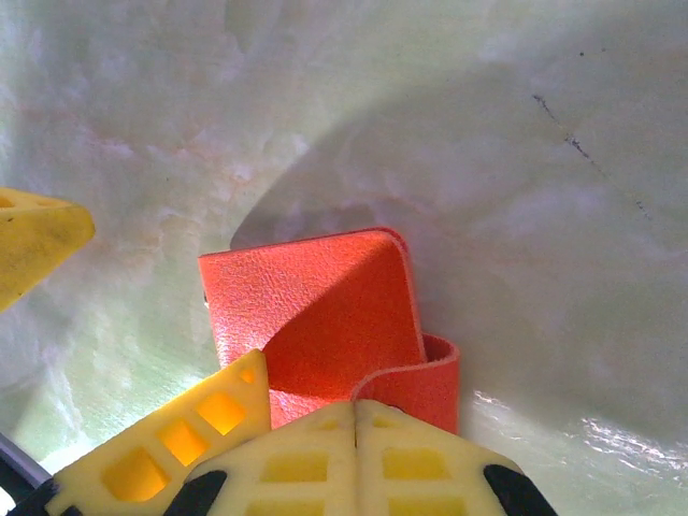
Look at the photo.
If you measured from the camera, how much farther would pixel (x=416, y=232) be than pixel (x=277, y=458)? A rough figure will do. Answer in a sentence.
Pixel (x=416, y=232) is more remote from the camera than pixel (x=277, y=458) by 41 mm.

How much farther from the viewer is pixel (x=33, y=383) than pixel (x=17, y=163)? A rough figure will do. Answer in a sentence.
From the viewpoint, pixel (x=33, y=383) is farther than pixel (x=17, y=163) by approximately 31 mm.

What's the depth of the card holder seen at (x=323, y=312) in this frame? A rough figure will do. Answer in a sentence.
Measured from the camera, the card holder seen at (x=323, y=312) is 114 mm away.

What distance is pixel (x=111, y=390) from the camera at? A rough figure will do. Answer in a sentence.
The depth of pixel (x=111, y=390) is 193 mm.

Range to pixel (x=424, y=439)? A rough figure will do. Answer in a sentence.
From where the picture was taken, pixel (x=424, y=439) is about 73 mm away.

What is the direct line distance between pixel (x=277, y=458) and pixel (x=33, y=383)? A rough figure will do. Answer in a sentence.
The straight-line distance between pixel (x=277, y=458) and pixel (x=33, y=383) is 227 mm.

the depth at pixel (x=429, y=278)? A rough figure will do. Answer in a sentence.
The distance between the lens and pixel (x=429, y=278) is 112 mm.

Could you work out the distance between the card holder seen at (x=323, y=312) and pixel (x=424, y=439)? A rough figure will do. Answer in a sentence.
The distance separating the card holder seen at (x=323, y=312) and pixel (x=424, y=439) is roughly 49 mm.

